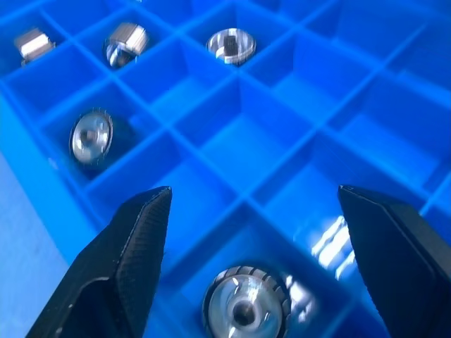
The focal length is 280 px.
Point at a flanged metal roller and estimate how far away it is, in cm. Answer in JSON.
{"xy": [246, 310], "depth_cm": 11.0}
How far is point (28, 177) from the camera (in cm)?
12.0
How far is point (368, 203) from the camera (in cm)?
8.2
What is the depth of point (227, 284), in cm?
11.5
